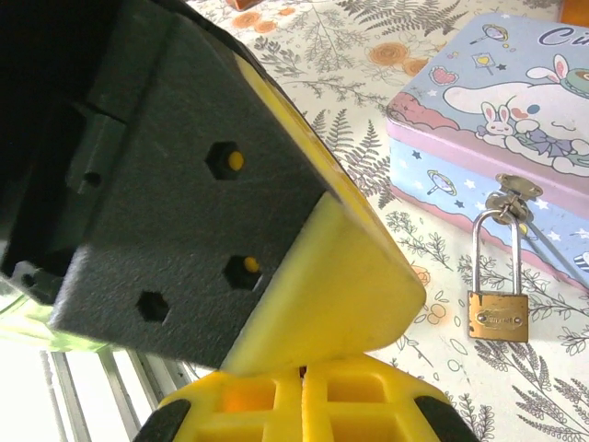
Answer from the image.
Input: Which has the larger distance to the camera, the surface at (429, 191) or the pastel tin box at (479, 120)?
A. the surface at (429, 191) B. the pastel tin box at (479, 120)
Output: A. the surface at (429, 191)
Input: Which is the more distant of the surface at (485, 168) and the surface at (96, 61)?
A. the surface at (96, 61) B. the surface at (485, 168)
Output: B. the surface at (485, 168)
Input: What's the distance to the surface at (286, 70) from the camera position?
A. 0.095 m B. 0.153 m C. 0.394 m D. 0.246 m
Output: C. 0.394 m
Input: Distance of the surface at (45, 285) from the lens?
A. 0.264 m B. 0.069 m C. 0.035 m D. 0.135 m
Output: B. 0.069 m
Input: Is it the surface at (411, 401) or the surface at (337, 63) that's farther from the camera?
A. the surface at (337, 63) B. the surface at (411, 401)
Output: A. the surface at (337, 63)
